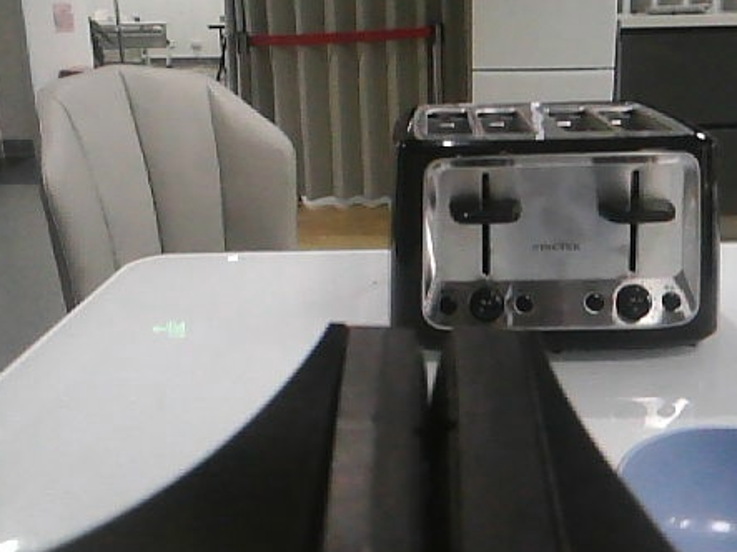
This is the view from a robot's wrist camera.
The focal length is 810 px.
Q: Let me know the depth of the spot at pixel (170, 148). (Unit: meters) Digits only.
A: 1.633
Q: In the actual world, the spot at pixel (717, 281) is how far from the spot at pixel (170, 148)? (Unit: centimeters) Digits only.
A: 123.2
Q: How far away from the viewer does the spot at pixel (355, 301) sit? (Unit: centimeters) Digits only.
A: 79.5
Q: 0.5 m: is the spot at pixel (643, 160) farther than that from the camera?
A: Yep.
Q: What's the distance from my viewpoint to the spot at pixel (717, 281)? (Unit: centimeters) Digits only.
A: 62.9
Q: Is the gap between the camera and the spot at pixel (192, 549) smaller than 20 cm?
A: Yep.
